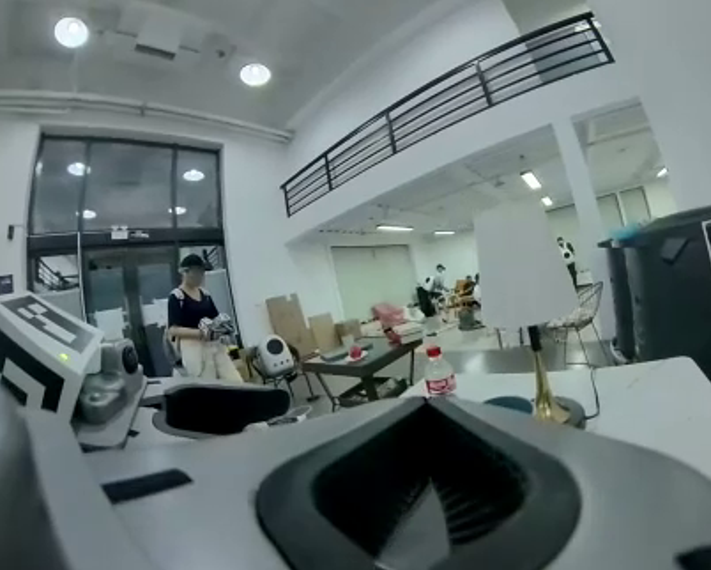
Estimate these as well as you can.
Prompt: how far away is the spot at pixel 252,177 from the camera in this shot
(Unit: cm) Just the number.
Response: 542.2

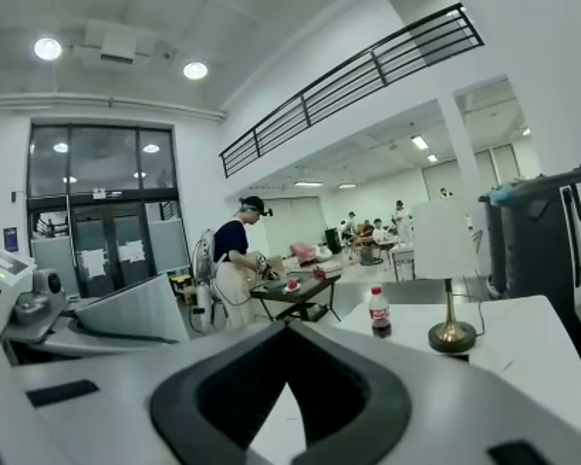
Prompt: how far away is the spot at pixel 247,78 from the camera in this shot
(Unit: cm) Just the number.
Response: 436.8

